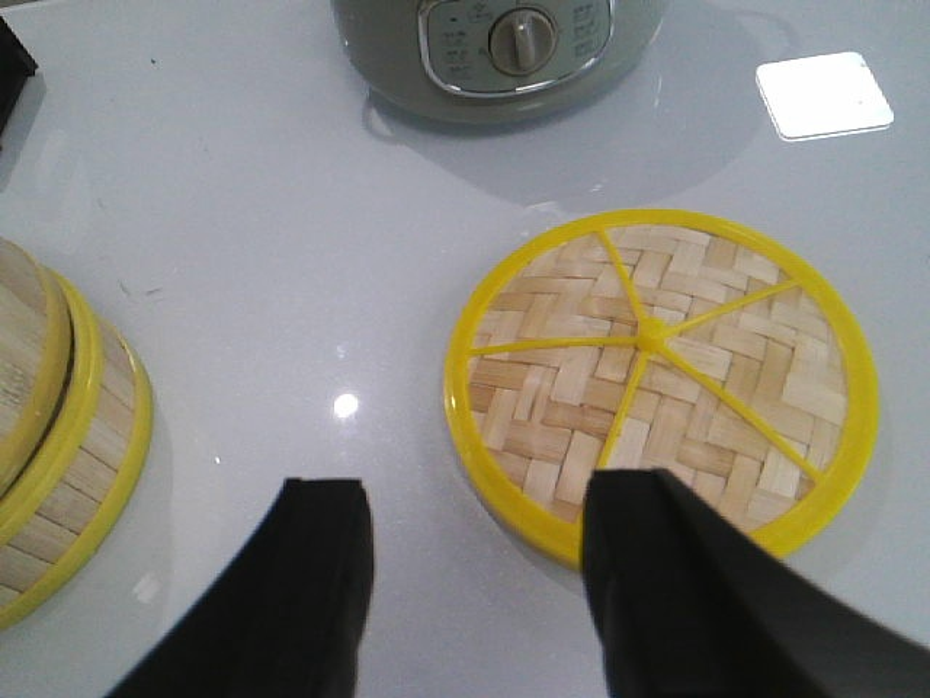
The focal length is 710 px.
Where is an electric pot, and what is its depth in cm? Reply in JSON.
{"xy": [472, 61], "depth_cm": 45.0}
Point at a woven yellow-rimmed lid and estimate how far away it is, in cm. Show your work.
Pixel: (670, 341)
Opposite edges: (444, 395), (874, 374)
Apparent span = √((874 − 444)² + (395 − 374)²) = 431 px
Real span ≈ 21.7 cm
Distance from the camera = focal length × real span / apparent span = 710 × 21.7 / 431 = 35.7 cm
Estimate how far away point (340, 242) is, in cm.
48.8
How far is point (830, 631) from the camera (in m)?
0.070
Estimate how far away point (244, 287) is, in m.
0.476
